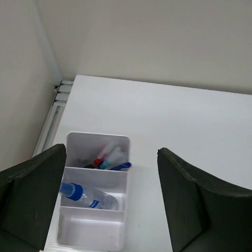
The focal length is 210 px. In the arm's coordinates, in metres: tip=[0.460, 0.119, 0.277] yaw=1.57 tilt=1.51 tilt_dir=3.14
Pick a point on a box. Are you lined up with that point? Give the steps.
Box: pixel (97, 138)
Spot straight below the gripper: (110, 214)
Gap right in the picture: about -0.022 m
Gap up in the picture: about 0.095 m
Picture right, in the arm's axes = (cos(yaw), sin(yaw)) = (cos(1.57), sin(1.57)) = (0.001, 1.000)
Picture up, in the arm's axes = (-sin(yaw), cos(yaw)) = (-1.000, 0.001)
Move = gap right * picture right + gap up * picture up = -0.022 * (0.001, 1.000) + 0.095 * (-1.000, 0.001) = (-0.095, -0.022) m
New position = tip + move = (0.460, 0.119) + (-0.095, -0.022) = (0.365, 0.097) m
Length of the move = sqrt((-0.095)^2 + (-0.022)^2) = 0.098 m
Lined up (within 0.02 m)? 0.098 >= 0.02, so no
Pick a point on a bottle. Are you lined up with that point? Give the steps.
Bottle: pixel (87, 195)
Spot straight below the gripper: (110, 214)
Gap right in the picture: about -0.034 m
Gap up in the picture: about 0.023 m
Picture right, in the arm's axes = (cos(yaw), sin(yaw)) = (cos(1.57), sin(1.57)) = (0.001, 1.000)
Picture up, in the arm's axes = (-sin(yaw), cos(yaw)) = (-1.000, 0.001)
Move = gap right * picture right + gap up * picture up = -0.034 * (0.001, 1.000) + 0.023 * (-1.000, 0.001) = (-0.023, -0.034) m
New position = tip + move = (0.460, 0.119) + (-0.023, -0.034) = (0.437, 0.085) m
Length of the move = sqrt((-0.023)^2 + (-0.034)^2) = 0.041 m
Lined up (within 0.02 m)? 0.041 >= 0.02, so no
